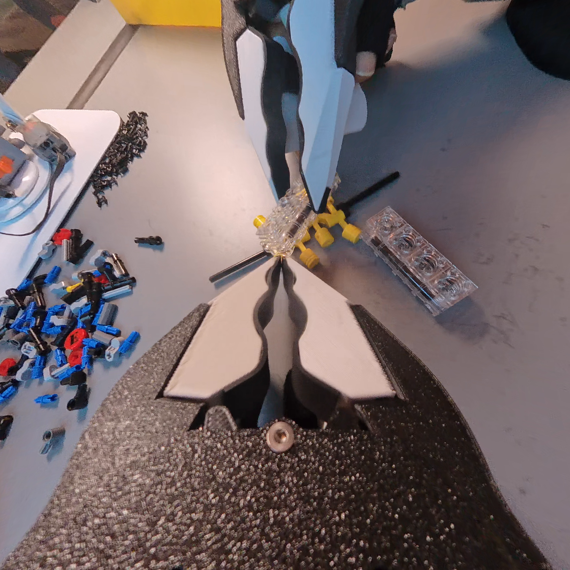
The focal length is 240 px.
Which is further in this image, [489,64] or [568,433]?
[489,64]

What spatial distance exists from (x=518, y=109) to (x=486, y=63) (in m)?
0.05

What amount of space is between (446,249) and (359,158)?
0.09 metres

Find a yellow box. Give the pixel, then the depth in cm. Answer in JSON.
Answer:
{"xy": [166, 12], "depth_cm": 28.6}

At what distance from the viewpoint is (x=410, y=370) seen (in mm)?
71

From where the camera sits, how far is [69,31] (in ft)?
1.20

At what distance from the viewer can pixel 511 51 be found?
7.26 inches

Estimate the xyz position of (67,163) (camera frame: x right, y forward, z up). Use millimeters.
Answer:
(-227, 249, 127)

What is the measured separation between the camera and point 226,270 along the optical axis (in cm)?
17.0

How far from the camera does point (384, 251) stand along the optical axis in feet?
0.47

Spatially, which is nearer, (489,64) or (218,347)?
(218,347)

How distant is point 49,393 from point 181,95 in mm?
296

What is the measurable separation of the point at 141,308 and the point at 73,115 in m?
0.27

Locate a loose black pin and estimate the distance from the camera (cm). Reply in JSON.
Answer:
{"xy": [148, 240], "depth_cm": 19.0}

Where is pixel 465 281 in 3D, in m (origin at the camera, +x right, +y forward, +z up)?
(0.093, 0.123, 0.002)

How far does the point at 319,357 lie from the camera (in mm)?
75

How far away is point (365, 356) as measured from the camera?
7.5 centimetres

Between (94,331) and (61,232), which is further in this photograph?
(61,232)

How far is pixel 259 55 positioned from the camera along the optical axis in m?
0.13
